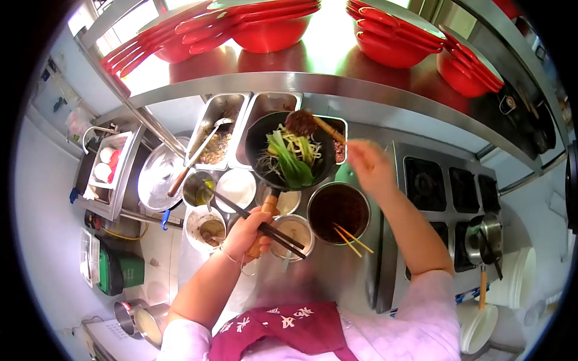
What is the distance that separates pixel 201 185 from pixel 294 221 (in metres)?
0.38

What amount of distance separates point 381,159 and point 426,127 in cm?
58.0

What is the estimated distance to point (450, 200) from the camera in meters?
0.52

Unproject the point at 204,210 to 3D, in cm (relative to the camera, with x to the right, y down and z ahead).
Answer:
(-31.2, 7.2, 55.1)

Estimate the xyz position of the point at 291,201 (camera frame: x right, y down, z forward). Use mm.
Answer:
(-25, 43, 590)

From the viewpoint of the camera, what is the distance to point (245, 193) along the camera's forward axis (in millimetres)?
602

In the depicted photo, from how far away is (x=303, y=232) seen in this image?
0.57m

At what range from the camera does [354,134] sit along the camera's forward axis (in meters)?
0.74

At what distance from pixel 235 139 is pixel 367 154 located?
0.42m

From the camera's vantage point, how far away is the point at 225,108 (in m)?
0.70

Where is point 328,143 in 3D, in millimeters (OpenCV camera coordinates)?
(75, -115, 469)

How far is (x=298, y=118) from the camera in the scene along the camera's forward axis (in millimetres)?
363

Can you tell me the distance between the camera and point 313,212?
1.998 feet

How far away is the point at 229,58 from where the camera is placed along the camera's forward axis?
27.6 cm

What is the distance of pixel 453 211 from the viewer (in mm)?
499
